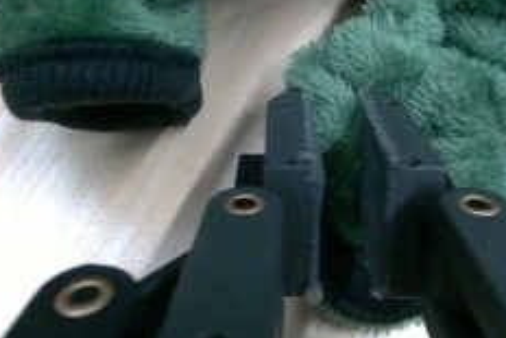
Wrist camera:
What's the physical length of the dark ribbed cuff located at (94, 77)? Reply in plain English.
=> I'd put the dark ribbed cuff located at (94, 77) at 39 mm.
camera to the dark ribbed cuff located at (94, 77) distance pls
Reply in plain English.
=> About 91 mm.
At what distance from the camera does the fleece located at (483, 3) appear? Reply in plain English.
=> Roughly 110 mm.
